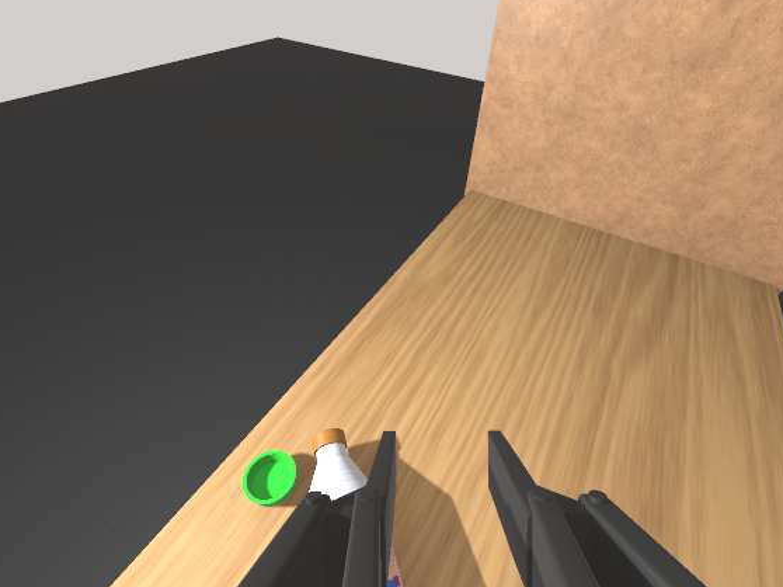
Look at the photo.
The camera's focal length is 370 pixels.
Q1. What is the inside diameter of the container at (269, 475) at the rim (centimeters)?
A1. 4 cm

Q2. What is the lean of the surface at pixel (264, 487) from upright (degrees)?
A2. 90°

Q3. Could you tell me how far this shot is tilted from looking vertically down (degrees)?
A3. 45°

